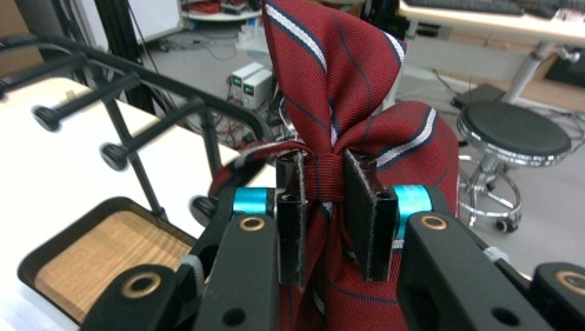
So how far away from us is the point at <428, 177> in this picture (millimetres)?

Roughly 105 mm.

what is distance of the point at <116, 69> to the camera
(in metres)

I'd say 0.161 m.

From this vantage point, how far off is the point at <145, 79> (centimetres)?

It's roughly 15.4 cm from the lens.

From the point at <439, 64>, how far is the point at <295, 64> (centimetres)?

My estimate is 172.0 cm.

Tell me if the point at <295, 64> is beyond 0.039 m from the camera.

yes

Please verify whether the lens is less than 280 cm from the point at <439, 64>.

yes

